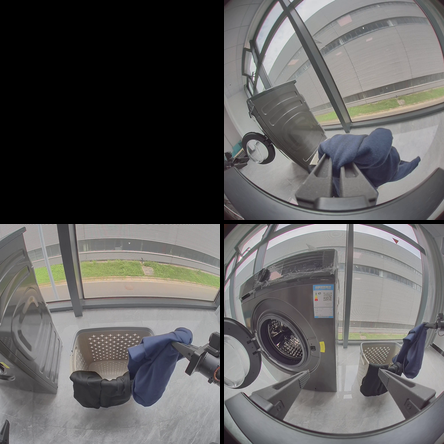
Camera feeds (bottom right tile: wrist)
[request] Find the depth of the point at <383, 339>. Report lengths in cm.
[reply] It's about 113.2 cm away.
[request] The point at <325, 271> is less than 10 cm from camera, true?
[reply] no
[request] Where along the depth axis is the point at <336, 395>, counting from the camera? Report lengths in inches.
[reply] About 19.2 in from the camera.
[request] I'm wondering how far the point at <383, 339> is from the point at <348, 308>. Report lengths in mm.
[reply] About 856 mm.
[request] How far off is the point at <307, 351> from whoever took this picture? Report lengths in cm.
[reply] The point at <307, 351> sits about 33.1 cm away.
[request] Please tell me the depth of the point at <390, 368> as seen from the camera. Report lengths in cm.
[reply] Maybe 33.4 cm.
